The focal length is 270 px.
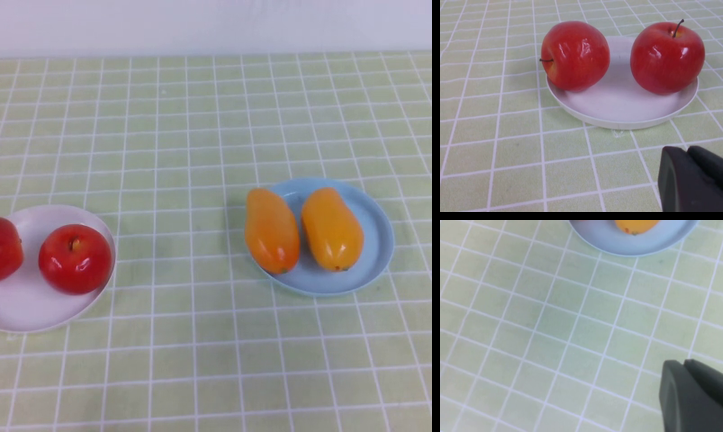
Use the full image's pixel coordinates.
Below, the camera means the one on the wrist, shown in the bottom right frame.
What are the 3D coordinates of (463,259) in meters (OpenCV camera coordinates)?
(-0.177, -0.110, 0.410)

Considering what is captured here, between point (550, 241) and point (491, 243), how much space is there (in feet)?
0.298

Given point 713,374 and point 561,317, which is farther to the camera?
point 561,317

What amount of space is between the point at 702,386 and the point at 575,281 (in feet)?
0.998

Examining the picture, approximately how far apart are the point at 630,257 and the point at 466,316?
0.817 ft

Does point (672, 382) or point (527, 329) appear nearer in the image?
point (672, 382)

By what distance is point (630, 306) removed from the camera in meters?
0.361

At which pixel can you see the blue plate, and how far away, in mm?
(617, 241), 377 mm

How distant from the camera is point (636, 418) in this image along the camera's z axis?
13.06 inches

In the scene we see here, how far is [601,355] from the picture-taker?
353mm

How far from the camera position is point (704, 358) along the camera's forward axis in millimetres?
337

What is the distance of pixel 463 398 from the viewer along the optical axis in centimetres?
36.4

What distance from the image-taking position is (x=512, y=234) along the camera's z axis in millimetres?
409

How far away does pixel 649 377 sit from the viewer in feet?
1.115

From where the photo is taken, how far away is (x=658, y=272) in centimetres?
36.6

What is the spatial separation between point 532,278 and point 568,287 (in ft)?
0.181

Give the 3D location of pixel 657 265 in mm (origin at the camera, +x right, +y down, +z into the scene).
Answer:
(104, -90, 368)
